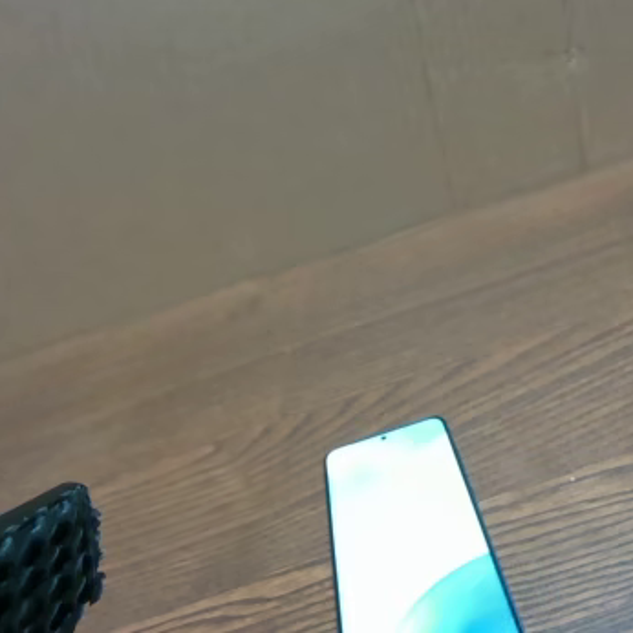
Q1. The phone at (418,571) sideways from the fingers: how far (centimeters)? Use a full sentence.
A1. The side offset from the fingertips to the phone at (418,571) works out to 1.6 centimeters right.

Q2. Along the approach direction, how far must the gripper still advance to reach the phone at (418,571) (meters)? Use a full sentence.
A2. Projected onto the approach axis, the distance from the fingertips to the phone at (418,571) comes to 0.121 meters.

